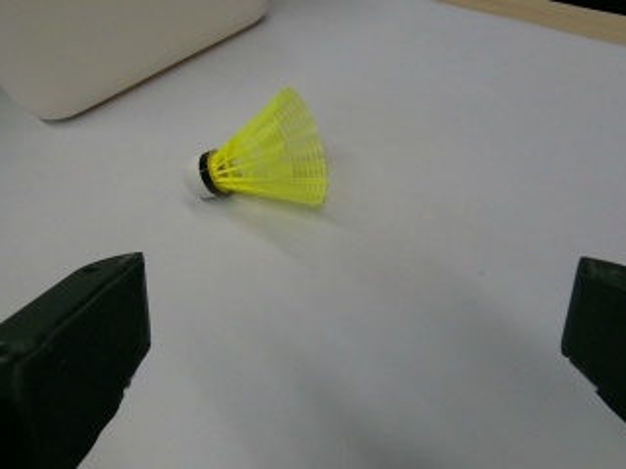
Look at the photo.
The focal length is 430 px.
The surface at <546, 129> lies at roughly 26.1 centimeters from the camera.
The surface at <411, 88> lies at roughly 30.9 centimeters from the camera.
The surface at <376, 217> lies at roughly 23.1 centimeters from the camera.
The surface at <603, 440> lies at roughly 14.8 centimeters from the camera.
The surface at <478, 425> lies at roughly 15.7 centimeters from the camera.
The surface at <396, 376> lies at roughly 17.4 centimeters from the camera.
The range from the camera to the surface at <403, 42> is 35.5 centimeters.
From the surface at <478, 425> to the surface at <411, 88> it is 23.3 centimeters.
